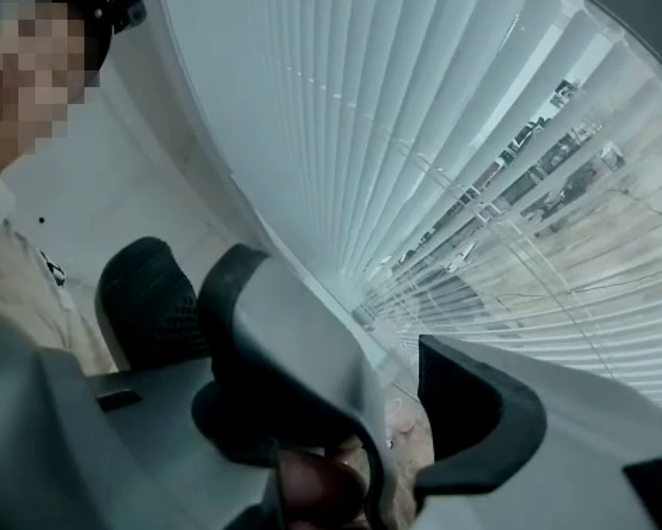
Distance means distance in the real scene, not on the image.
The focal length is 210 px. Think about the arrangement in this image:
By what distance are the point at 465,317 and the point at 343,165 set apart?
0.287 meters

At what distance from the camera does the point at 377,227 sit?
12.17 inches

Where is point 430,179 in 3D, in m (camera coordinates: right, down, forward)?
(0.089, -0.076, 0.166)

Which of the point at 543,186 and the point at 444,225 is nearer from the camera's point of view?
the point at 543,186

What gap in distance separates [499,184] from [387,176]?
121 mm

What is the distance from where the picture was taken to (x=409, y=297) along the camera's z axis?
1.314 feet

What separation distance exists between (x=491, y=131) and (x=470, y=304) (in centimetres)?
22.9

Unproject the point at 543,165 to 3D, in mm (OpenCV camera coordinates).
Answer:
(126, -56, 79)

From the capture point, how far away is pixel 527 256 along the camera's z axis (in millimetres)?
132

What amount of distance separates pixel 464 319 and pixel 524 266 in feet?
0.576

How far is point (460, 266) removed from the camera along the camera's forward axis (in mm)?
215

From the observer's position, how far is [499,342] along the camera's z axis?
0.815 ft

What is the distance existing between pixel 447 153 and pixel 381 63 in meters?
0.089

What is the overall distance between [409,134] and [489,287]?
184 mm

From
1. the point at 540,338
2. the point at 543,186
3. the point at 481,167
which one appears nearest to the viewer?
the point at 543,186

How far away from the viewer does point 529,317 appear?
0.171 meters

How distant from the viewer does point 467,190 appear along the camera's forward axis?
0.142 meters

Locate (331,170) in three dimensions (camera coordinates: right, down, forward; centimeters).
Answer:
(-0.3, -14.1, 30.0)

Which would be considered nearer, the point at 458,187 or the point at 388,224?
the point at 458,187

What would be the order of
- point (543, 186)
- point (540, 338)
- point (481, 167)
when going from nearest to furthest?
point (543, 186) → point (481, 167) → point (540, 338)

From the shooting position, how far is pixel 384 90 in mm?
133

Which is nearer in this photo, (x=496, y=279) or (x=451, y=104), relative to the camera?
(x=451, y=104)

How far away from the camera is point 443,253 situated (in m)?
0.227
